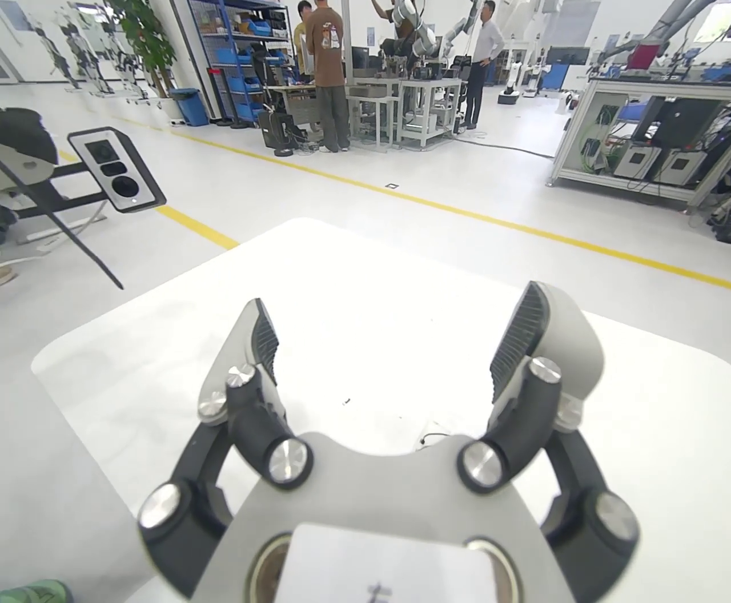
Need depth of pixel <471, 174> from the camera. No need to be exact.
Answer:
roughly 3.1 m
For this image, determine the depth of pixel <377, 224>. No need to be exact.
Answer:
roughly 2.1 m
I want the depth gap: how far behind pixel <586, 160> is pixel <476, 36>? No need to be exact.
Answer:
roughly 1.3 m
Distance of pixel <266, 39> from the lens? No need to be exact.
Answer:
roughly 4.0 m
Tell which is farther away: pixel <667, 195> or pixel <364, 337>.
Answer:
pixel <667, 195>
